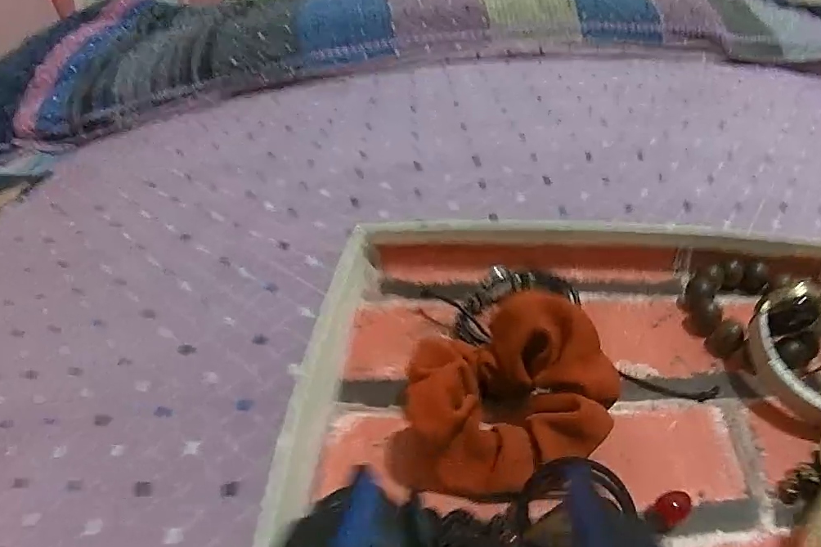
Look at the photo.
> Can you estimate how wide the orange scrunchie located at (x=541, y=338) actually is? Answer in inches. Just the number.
2.6
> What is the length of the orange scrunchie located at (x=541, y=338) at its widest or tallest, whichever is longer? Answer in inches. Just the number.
4.2
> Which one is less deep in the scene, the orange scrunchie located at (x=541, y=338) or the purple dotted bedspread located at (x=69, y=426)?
orange scrunchie
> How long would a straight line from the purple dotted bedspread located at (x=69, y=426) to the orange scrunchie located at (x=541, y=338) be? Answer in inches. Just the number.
11.5
